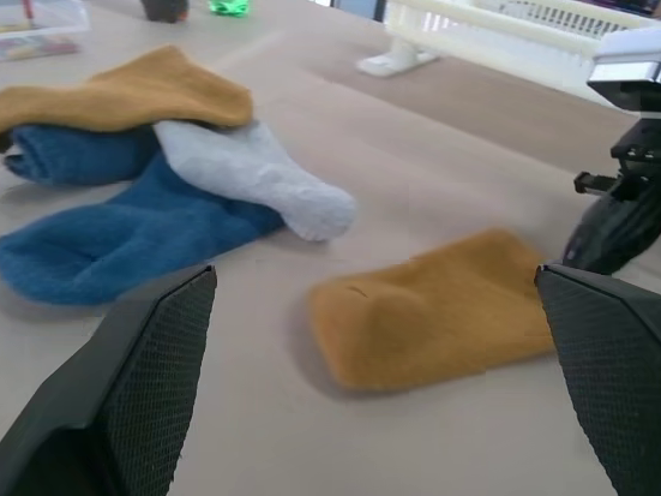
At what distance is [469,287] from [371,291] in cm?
5.6

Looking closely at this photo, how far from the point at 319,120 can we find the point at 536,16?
376mm

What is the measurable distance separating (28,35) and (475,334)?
0.465 metres

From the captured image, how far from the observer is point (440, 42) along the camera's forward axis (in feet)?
1.478

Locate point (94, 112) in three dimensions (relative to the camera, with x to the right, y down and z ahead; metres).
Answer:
(-0.137, -0.079, 0.272)

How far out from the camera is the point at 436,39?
0.450 metres

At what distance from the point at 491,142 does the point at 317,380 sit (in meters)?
0.321

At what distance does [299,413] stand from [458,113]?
38.8 centimetres

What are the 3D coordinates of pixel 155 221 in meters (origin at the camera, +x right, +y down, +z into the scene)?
(-0.089, -0.013, 0.240)

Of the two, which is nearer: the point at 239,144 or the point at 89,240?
the point at 89,240

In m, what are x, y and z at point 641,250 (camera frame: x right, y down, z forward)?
(0.168, 0.001, 0.253)

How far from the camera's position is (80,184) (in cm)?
28.2

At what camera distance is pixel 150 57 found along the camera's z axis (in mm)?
330

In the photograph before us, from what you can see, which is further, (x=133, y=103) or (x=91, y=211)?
(x=133, y=103)

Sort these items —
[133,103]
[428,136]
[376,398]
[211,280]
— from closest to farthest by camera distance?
[211,280] < [376,398] < [133,103] < [428,136]

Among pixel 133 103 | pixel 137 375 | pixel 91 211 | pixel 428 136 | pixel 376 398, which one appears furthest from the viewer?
pixel 428 136

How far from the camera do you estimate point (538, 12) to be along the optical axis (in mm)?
595

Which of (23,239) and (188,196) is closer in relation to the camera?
(23,239)

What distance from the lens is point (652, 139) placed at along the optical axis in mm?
255

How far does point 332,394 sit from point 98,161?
0.654ft

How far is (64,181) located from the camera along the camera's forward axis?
26.8 centimetres

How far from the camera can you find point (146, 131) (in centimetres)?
29.7

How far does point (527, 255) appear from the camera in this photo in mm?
275
